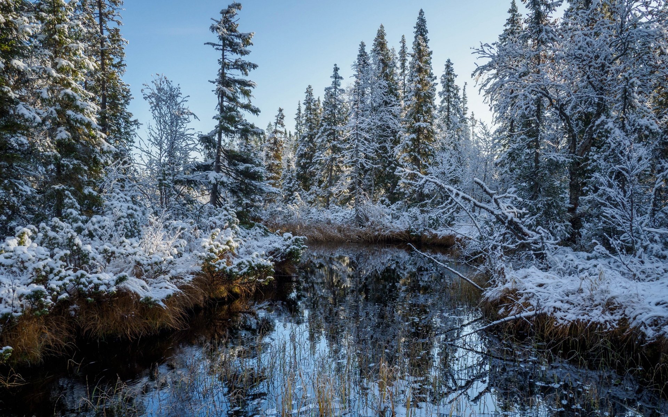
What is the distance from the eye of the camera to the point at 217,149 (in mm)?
14945

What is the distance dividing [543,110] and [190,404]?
45.3 feet

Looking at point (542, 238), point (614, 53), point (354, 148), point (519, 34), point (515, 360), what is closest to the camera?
point (515, 360)

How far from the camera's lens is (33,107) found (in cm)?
845

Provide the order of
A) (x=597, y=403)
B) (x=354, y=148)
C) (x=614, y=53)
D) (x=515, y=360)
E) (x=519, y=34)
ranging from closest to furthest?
(x=597, y=403)
(x=515, y=360)
(x=614, y=53)
(x=519, y=34)
(x=354, y=148)

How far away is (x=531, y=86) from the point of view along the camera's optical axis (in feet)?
32.0

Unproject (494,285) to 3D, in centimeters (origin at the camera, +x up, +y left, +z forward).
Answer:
(-183, -380, 791)

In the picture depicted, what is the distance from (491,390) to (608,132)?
864 cm

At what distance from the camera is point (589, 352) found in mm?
5305

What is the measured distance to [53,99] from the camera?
880cm

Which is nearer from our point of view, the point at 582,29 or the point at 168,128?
the point at 582,29

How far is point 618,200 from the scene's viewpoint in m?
6.90

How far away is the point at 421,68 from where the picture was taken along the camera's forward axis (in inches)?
997

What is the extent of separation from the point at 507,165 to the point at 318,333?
10.5 m

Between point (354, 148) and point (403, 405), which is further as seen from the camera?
point (354, 148)

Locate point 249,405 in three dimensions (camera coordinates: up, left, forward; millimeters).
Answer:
(-2415, 1040, 4098)

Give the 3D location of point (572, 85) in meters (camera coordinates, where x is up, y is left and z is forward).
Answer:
(3.72, -7.22, 10.11)

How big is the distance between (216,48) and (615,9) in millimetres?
14155

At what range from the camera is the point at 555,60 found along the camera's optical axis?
10.3m

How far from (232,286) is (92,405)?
546cm

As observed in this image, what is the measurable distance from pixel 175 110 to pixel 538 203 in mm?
14576

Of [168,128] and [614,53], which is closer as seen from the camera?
[614,53]

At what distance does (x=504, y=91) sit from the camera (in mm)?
10656
